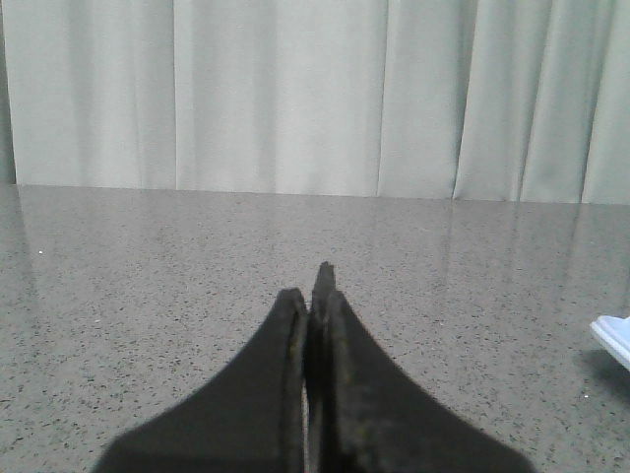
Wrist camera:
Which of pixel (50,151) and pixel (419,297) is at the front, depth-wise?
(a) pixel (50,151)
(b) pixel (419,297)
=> b
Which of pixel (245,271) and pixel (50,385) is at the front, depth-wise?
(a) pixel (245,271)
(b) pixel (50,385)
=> b
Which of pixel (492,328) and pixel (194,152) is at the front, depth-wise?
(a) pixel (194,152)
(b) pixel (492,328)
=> b
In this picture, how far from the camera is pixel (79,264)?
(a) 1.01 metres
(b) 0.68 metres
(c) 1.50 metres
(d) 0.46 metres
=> d
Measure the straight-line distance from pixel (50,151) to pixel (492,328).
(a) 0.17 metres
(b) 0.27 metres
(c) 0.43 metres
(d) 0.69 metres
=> d
